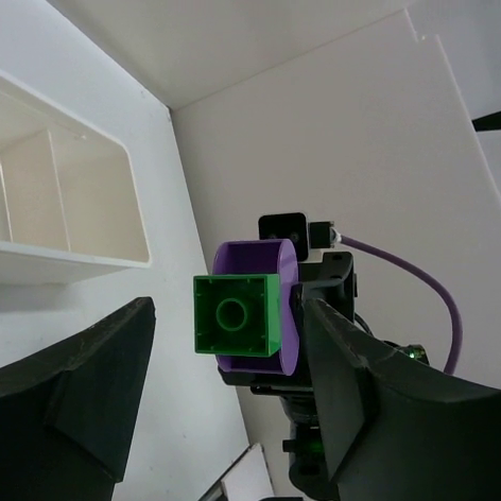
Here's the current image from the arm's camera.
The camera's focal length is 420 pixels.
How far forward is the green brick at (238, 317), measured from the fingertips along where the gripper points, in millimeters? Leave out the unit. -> 7
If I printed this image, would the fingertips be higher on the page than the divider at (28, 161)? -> nope
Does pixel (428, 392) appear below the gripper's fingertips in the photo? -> yep
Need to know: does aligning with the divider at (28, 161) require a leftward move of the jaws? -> yep
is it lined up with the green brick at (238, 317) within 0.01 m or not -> nope
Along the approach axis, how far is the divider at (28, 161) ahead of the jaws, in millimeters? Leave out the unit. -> 226
